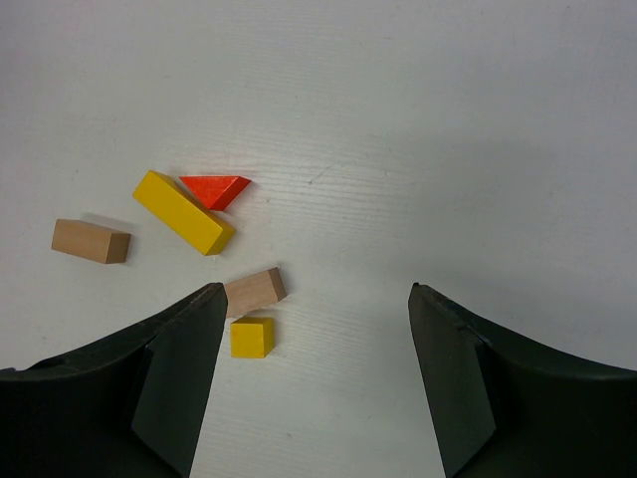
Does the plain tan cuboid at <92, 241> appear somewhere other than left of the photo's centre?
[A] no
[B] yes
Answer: [A]
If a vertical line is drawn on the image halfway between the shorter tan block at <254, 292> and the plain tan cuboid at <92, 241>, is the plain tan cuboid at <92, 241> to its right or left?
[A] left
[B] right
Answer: [A]
